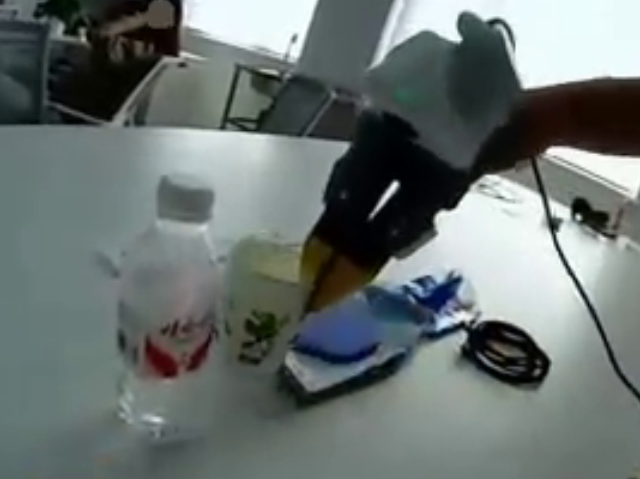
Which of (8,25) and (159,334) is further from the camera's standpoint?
(8,25)

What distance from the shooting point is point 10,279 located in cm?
42.3

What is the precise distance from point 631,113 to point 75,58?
2739mm

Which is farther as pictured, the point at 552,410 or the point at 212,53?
the point at 212,53

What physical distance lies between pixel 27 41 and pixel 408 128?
1.595 metres

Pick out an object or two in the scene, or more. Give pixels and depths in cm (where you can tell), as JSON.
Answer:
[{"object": "blue-and-white packet", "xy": [367, 329], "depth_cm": 50.9}, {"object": "white paper cup", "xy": [264, 298], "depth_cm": 31.6}, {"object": "clear water bottle", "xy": [161, 334]}]

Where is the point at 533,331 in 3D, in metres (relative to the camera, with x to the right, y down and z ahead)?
(0.296, 0.128, 0.652)

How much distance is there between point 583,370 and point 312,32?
10.432 ft

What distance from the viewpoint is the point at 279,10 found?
355.9cm

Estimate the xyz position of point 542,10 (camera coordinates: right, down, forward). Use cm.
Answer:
(117.5, -127.1, 235.7)

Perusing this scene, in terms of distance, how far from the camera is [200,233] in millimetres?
274

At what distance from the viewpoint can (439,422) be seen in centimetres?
41.3

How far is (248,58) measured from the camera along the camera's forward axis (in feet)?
12.217

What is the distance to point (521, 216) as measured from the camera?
1423mm

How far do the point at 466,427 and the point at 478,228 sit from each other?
757mm

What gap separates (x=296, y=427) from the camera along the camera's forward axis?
0.365 metres

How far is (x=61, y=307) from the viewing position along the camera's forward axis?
0.412m

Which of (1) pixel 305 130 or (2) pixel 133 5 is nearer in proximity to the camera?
(1) pixel 305 130
